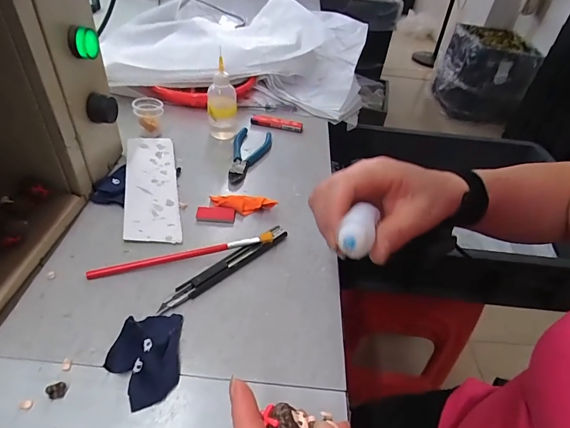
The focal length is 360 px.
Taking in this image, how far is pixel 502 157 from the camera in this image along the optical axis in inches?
35.62

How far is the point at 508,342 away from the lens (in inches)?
45.55

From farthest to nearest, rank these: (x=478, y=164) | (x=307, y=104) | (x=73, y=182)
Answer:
(x=478, y=164) → (x=307, y=104) → (x=73, y=182)

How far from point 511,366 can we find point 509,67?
2.02 meters

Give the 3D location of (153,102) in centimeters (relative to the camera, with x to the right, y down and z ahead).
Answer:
(-18.0, -15.2, 49.0)

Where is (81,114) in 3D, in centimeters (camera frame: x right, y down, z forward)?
(-20.5, -10.0, 36.2)

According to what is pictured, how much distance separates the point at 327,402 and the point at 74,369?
18.2 centimetres

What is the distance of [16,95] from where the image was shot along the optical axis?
312 mm

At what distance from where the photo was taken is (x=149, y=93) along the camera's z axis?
560 mm

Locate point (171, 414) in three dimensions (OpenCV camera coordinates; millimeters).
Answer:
(-76, 135, 242)

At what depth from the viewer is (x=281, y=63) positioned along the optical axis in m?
0.62

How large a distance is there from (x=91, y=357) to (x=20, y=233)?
133mm

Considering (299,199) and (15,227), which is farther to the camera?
(299,199)

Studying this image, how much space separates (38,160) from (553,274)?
70.2 centimetres

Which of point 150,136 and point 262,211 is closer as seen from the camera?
point 262,211

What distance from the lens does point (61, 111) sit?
328 mm

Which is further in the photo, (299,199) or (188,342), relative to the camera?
(299,199)

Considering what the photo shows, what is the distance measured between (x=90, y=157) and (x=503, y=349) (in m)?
1.31

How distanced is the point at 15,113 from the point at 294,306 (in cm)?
30.2

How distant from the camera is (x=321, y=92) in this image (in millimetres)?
643

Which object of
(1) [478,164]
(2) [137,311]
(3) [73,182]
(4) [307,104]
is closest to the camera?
(2) [137,311]

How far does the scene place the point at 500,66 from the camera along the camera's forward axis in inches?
91.32

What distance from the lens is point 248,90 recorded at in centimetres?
60.5
